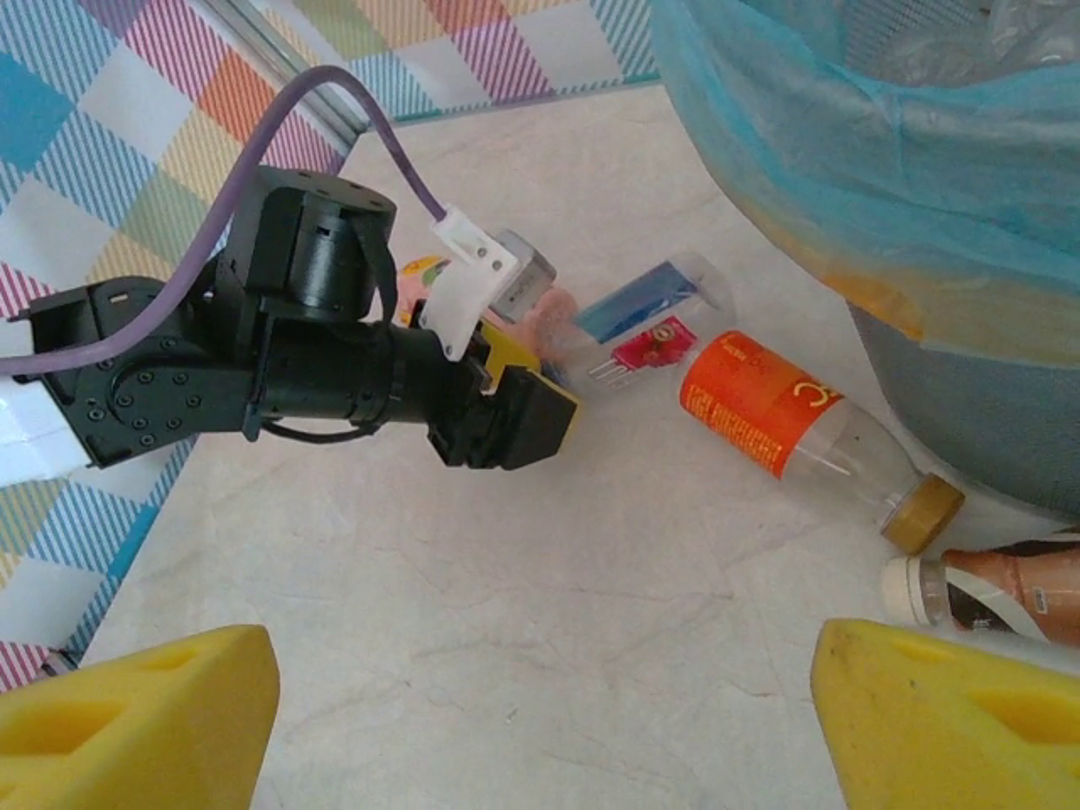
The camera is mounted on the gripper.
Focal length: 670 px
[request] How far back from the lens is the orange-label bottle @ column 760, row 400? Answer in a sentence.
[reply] Measured from the camera, the orange-label bottle @ column 760, row 400 is 36.1 centimeters away.
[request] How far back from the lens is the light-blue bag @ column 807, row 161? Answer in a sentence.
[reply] Measured from the camera, the light-blue bag @ column 807, row 161 is 16.7 centimeters away.
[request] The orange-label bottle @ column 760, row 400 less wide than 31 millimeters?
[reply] No.
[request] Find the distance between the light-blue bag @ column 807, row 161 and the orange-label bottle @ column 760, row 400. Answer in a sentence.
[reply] The real-world distance between the light-blue bag @ column 807, row 161 and the orange-label bottle @ column 760, row 400 is approximately 21.0 centimeters.
